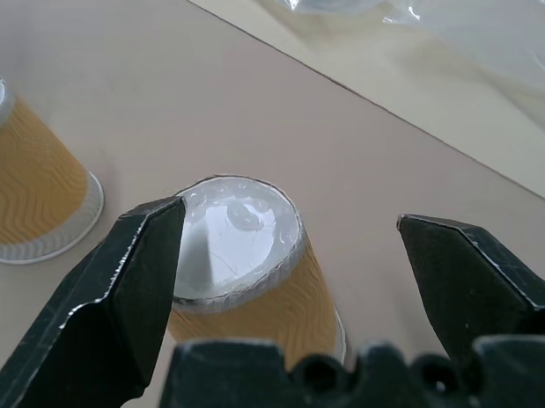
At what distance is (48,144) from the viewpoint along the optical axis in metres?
0.178

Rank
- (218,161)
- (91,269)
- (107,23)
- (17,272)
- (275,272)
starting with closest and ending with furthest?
(91,269), (275,272), (17,272), (218,161), (107,23)

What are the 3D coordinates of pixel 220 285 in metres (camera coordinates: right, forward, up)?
(-0.014, 0.096, -0.022)

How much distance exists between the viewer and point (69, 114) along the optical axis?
27.5 cm

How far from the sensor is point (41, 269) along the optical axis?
0.654 feet

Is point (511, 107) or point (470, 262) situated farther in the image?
point (511, 107)

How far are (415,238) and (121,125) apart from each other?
0.245 m

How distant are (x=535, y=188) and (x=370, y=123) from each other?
0.417 feet

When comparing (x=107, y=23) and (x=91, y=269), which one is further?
(x=107, y=23)

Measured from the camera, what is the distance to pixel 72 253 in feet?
0.677

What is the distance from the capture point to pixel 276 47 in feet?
1.120

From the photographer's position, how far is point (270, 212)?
0.111 meters

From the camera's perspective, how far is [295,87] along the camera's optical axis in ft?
1.008

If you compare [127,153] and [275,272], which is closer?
[275,272]

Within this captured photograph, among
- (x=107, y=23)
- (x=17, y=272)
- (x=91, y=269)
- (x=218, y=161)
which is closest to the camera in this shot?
(x=91, y=269)

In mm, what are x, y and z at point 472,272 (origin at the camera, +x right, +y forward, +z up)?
(40, 70, -14)

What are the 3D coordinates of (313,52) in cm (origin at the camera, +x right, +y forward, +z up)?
(4.0, 33.8, 14.9)

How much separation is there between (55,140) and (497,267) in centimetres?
20.6

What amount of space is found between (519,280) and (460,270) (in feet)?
0.042

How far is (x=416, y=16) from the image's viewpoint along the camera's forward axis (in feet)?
1.040

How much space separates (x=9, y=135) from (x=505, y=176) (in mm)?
307

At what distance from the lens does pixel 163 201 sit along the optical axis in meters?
0.096

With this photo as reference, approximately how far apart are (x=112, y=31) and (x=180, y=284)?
1.170 ft
